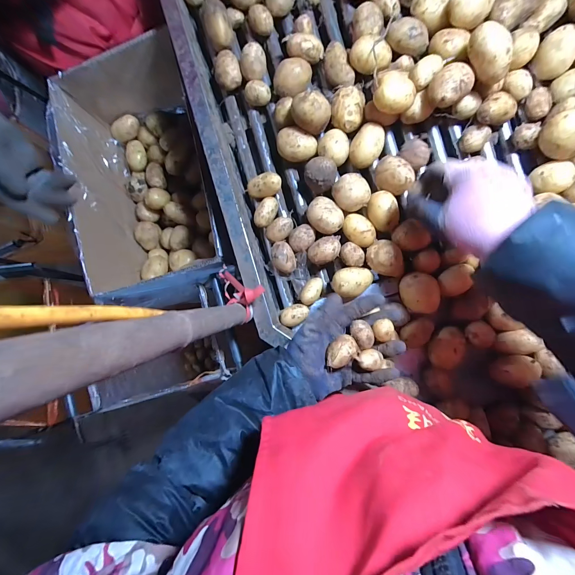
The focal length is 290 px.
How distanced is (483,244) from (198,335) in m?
0.28

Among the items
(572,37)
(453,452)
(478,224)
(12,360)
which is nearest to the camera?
(12,360)

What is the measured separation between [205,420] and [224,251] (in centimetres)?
26.1

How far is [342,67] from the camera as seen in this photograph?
414 mm

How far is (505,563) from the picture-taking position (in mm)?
112

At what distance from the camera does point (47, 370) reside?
0.369ft

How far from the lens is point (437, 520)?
0.13 meters

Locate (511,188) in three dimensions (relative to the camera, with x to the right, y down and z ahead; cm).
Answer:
(21.7, -9.6, 27.8)

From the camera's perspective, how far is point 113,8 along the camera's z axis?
0.50 meters

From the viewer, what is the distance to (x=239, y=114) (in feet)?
1.54

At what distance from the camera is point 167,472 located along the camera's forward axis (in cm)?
27.5

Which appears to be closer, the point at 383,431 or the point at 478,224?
the point at 383,431

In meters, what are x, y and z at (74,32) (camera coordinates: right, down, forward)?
(-0.364, -0.436, 0.491)

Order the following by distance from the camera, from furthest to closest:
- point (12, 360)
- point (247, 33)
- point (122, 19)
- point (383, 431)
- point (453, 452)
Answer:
point (122, 19), point (247, 33), point (383, 431), point (453, 452), point (12, 360)

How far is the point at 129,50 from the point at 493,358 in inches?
29.88

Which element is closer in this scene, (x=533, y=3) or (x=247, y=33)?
(x=533, y=3)

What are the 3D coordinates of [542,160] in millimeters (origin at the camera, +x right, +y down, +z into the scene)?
(356, -178, 403)

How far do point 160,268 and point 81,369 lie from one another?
1.716 ft

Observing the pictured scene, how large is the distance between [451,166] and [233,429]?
0.35m

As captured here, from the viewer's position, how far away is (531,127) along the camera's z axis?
1.243 ft

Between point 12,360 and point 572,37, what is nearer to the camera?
point 12,360

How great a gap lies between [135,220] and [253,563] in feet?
2.22

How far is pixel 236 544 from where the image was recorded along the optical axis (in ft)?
0.48
